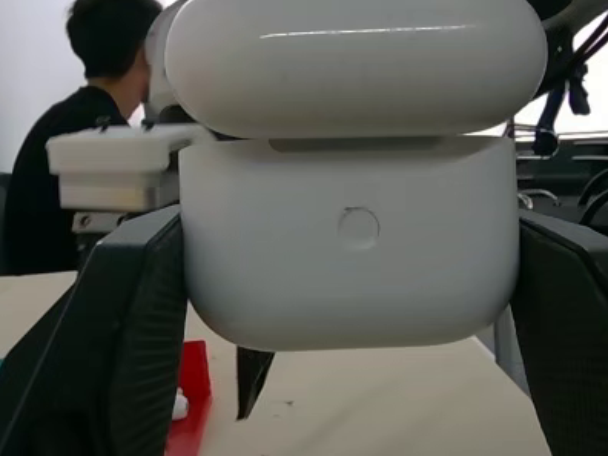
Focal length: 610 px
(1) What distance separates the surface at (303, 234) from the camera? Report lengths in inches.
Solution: 3.4 in
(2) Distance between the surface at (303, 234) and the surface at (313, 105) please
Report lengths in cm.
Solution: 1.9 cm
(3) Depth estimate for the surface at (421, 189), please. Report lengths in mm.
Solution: 86 mm
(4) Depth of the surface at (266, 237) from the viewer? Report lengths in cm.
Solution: 8.7 cm
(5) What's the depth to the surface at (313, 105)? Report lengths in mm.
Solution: 79 mm
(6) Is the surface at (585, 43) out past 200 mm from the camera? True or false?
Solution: true
